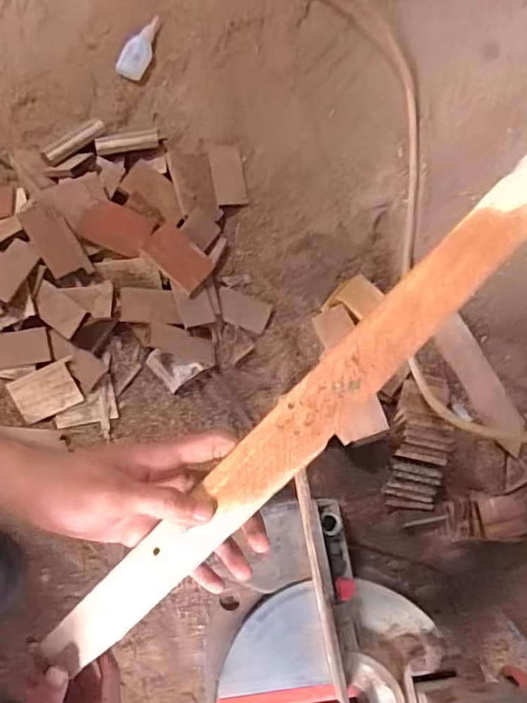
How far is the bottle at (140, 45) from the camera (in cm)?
67.0
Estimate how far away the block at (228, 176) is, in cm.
64.4
